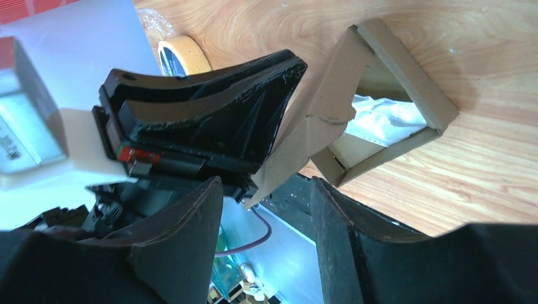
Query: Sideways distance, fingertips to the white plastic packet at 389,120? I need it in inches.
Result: Around 4in to the right.
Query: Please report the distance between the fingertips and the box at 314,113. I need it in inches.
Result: 2in.
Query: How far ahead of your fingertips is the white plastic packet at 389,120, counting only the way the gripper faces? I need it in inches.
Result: 3in in the pointing direction.
